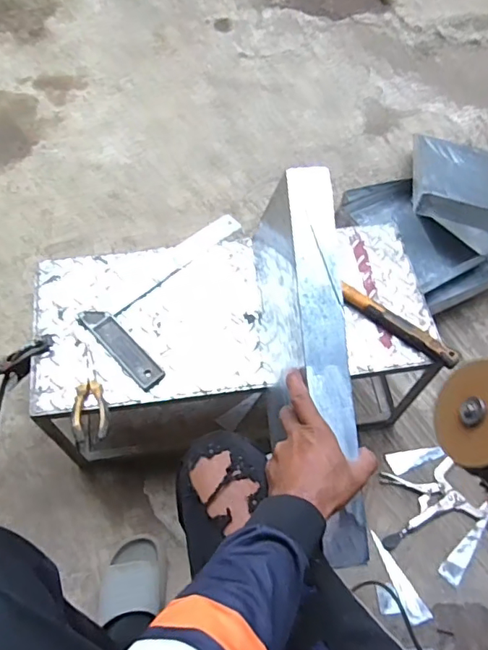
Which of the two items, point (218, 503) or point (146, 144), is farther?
point (146, 144)

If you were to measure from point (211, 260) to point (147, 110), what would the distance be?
0.873 meters

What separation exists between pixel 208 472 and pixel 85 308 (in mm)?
448

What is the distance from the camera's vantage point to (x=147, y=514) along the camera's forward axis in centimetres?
100.2

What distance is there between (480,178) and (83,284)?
103.6 centimetres

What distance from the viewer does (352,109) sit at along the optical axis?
1.619m

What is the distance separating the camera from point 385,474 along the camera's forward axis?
3.436 ft

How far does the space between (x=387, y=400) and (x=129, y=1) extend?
5.533 ft

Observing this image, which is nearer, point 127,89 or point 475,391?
point 475,391

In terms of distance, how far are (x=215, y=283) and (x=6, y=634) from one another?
1.989 ft

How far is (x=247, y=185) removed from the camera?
143.3 cm

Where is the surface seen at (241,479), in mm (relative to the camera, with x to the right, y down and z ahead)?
(-3, 162, 533)

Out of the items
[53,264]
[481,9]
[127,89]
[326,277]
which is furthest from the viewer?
[481,9]

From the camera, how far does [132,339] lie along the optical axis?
842 millimetres

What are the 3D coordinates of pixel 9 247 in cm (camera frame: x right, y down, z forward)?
(-60.4, -20.0, 131.7)

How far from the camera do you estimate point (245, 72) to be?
5.523 ft

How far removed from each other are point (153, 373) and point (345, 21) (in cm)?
156.1

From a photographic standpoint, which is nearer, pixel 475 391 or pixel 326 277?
pixel 475 391

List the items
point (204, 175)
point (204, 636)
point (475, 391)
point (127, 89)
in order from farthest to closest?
point (127, 89) > point (204, 175) > point (475, 391) > point (204, 636)

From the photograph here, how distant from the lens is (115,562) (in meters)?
0.923

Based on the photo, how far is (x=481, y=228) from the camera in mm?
1134

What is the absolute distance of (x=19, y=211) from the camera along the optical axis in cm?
137.0

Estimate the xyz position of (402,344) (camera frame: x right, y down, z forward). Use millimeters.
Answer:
(264, 34, 862)
